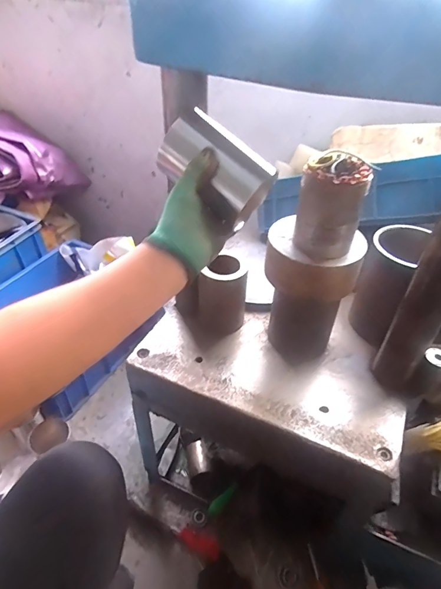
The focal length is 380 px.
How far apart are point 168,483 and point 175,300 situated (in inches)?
17.85

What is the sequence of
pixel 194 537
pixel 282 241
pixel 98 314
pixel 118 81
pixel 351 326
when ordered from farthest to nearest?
pixel 118 81 → pixel 194 537 → pixel 351 326 → pixel 282 241 → pixel 98 314

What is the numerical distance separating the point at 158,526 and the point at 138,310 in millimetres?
658

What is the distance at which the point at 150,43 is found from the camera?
46.0 centimetres

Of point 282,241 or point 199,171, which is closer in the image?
point 199,171

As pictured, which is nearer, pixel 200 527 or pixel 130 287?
pixel 130 287

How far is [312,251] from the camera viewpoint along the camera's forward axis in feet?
1.795

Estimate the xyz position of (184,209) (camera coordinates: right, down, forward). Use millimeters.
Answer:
(-41, -96, 439)

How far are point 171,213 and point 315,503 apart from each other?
2.339 feet

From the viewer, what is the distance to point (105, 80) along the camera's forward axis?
1.204m

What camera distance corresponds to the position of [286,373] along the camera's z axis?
2.194 feet

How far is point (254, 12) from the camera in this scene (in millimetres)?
366

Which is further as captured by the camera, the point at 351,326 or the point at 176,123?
the point at 351,326

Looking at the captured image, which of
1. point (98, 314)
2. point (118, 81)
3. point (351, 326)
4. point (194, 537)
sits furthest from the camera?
point (118, 81)

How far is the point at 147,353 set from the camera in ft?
2.265

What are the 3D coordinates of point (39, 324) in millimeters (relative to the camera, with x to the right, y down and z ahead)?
(-184, 30, 392)

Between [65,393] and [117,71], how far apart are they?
95.8 centimetres

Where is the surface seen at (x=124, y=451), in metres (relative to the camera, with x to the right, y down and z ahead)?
(-0.250, 0.410, 1.003)

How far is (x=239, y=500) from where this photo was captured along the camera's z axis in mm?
870

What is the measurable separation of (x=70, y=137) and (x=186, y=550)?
1.299 meters

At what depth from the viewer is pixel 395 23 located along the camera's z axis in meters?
0.338

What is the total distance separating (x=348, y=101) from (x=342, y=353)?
2.088ft

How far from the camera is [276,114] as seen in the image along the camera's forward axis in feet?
3.170
